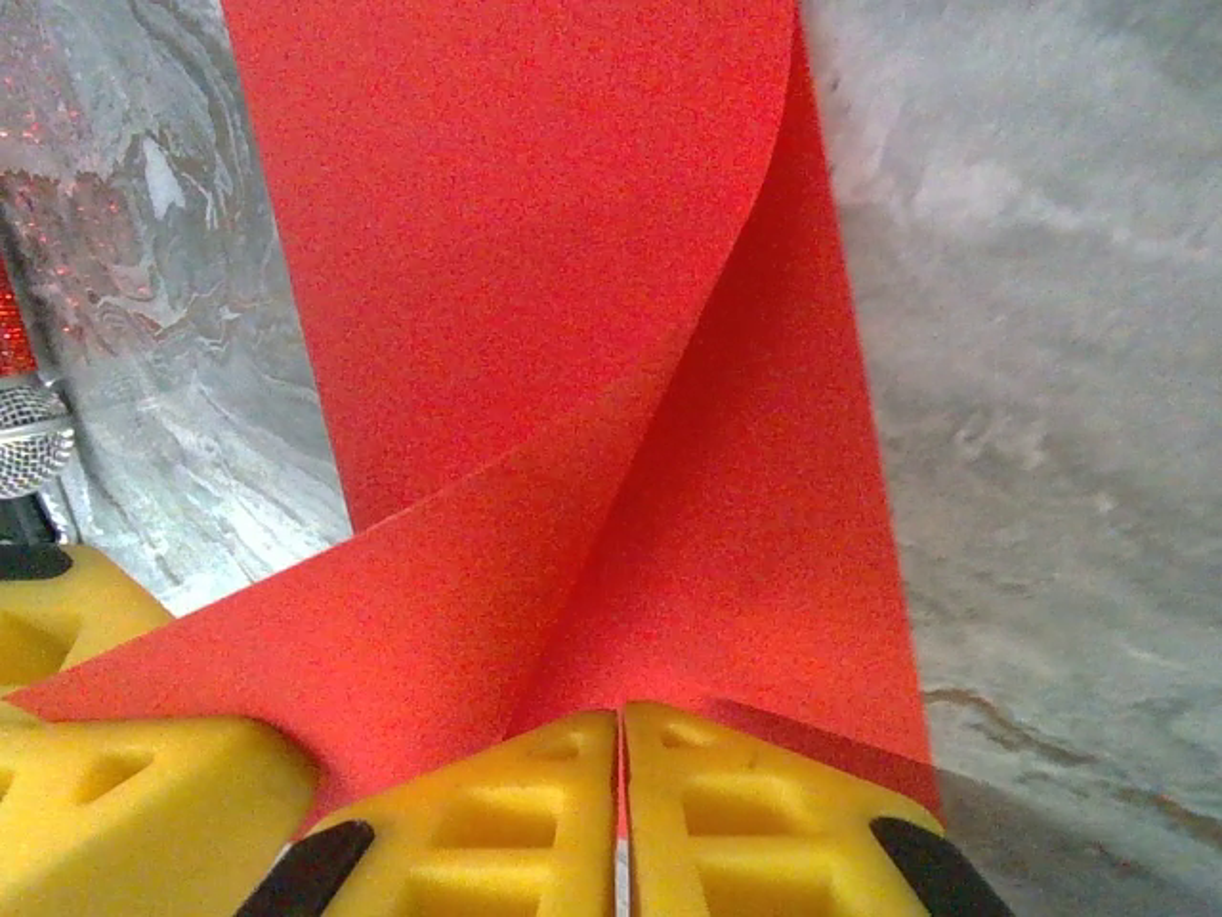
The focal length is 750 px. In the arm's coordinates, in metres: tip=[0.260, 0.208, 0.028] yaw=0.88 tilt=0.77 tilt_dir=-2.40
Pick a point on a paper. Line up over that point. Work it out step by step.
Paper: pixel (558, 218)
Going straight down, the gripper lands at: (675, 701)
Error right in the picture: about -0.020 m
Error up in the picture: about 0.062 m
Picture right, in the arm's axes = (cos(yaw), sin(yaw)) = (cos(0.88), sin(0.88)) = (0.637, 0.771)
Picture up, in the arm's axes = (-sin(yaw), cos(yaw)) = (-0.771, 0.637)
Move = error right * picture right + error up * picture up = -0.020 * (0.637, 0.771) + 0.062 * (-0.771, 0.637) = (-0.061, 0.024) m
New position = tip + move = (0.260, 0.208) + (-0.061, 0.024) = (0.199, 0.232) m
Length of the move = sqrt((-0.061)^2 + 0.024^2) = 0.066 m
Already lined up (within 0.02 m)? 0.066 >= 0.02, so no
